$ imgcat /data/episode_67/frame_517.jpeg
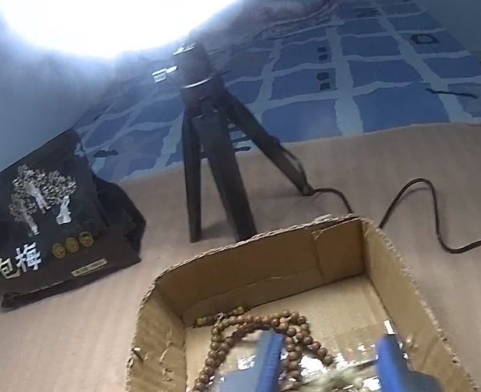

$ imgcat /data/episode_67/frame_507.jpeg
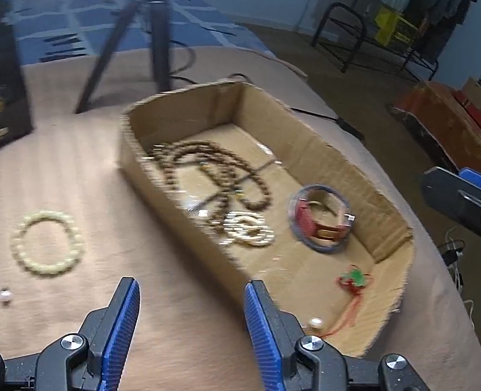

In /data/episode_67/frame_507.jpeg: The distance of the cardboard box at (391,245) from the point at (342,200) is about 72 mm.
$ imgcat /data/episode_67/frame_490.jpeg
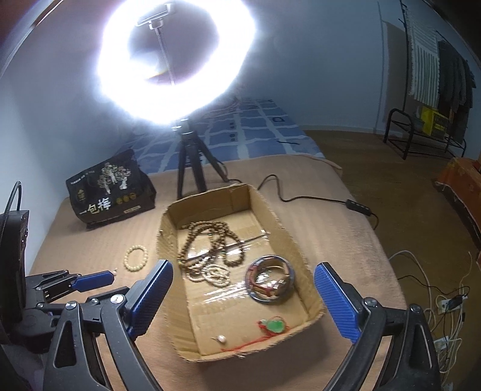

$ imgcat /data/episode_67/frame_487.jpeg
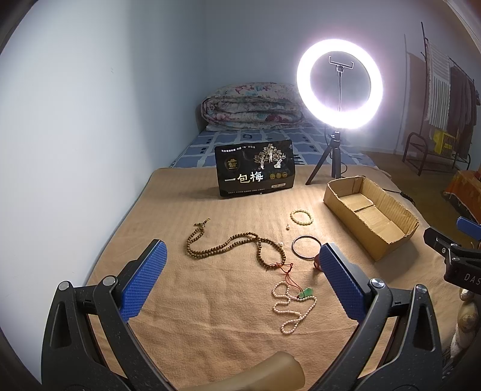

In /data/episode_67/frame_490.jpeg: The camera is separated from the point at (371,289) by 220 mm.
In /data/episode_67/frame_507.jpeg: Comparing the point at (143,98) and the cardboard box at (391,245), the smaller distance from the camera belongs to the cardboard box at (391,245).
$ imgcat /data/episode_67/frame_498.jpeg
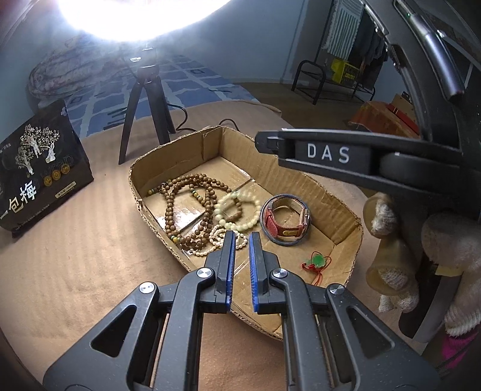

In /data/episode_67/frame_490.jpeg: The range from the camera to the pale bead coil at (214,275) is 270 mm.
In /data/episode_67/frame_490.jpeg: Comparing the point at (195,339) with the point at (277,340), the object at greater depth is the point at (195,339).
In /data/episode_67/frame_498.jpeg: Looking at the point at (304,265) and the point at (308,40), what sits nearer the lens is the point at (304,265).
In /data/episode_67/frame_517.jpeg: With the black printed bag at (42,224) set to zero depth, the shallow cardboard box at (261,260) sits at -93 mm.
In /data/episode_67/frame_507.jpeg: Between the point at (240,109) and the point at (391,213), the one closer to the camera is the point at (391,213).
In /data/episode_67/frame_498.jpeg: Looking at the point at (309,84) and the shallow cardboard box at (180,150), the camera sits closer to the shallow cardboard box at (180,150).
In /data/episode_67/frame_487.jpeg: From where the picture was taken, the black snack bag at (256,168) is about 540 mm away.
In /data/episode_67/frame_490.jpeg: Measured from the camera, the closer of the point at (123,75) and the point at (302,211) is the point at (123,75).
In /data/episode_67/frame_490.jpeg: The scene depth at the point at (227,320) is 216 mm.
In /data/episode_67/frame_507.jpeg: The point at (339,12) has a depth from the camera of 1710 mm.
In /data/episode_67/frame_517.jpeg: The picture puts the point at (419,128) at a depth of 409 mm.
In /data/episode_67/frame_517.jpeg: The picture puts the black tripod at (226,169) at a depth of 268 mm.
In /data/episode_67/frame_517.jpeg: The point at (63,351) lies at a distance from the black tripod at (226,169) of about 252 mm.
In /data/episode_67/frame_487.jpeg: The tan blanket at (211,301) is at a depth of 290 mm.
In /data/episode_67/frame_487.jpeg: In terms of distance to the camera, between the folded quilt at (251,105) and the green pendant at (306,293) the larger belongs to the folded quilt.
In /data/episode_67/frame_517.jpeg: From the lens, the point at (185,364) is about 256 mm away.
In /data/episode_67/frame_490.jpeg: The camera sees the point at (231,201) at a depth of 354 mm.
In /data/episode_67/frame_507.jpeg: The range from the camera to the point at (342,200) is 302 mm.
